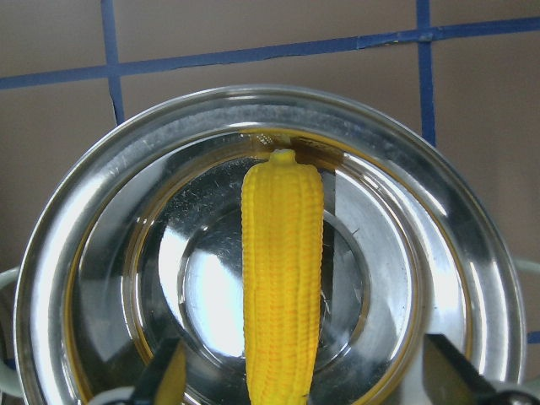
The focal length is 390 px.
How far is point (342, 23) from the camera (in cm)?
29.7
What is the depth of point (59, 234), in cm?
19.4
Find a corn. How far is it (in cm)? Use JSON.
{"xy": [282, 190], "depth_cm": 21.9}
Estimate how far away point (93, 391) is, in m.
0.210
